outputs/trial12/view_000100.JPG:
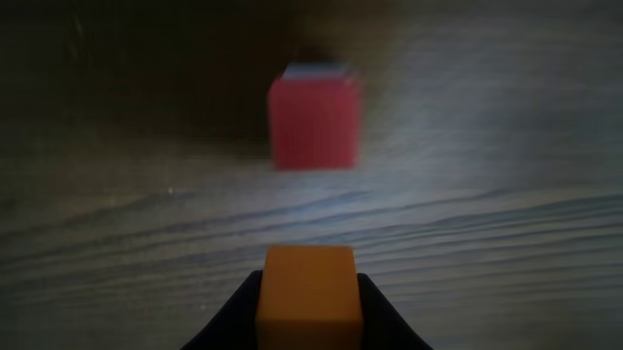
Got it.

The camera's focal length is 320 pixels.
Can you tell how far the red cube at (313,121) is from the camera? 9.2 cm
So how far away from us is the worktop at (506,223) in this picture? 17.1 cm
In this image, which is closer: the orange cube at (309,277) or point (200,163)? the orange cube at (309,277)
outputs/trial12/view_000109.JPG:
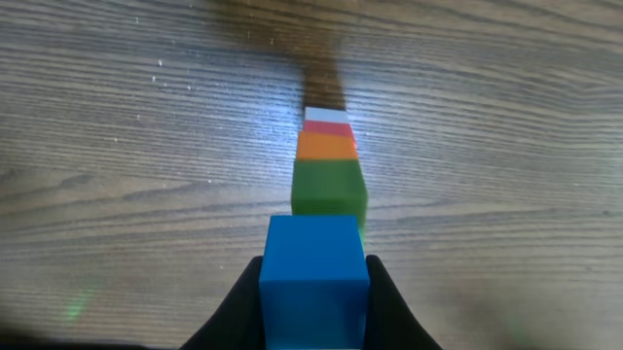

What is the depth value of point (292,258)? 8.2 cm
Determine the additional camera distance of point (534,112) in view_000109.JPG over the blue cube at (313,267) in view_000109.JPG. 11.9 cm
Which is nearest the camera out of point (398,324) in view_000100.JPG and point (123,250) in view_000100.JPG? point (398,324) in view_000100.JPG
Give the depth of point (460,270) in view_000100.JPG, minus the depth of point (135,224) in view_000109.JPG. -5.2 cm
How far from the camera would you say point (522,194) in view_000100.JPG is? 16.4 cm
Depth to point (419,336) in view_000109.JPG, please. 6.2 cm
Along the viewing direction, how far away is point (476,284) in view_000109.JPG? 27.6 cm
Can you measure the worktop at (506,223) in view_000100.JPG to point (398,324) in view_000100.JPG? 14.1 cm
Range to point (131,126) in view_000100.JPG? 14.7 cm
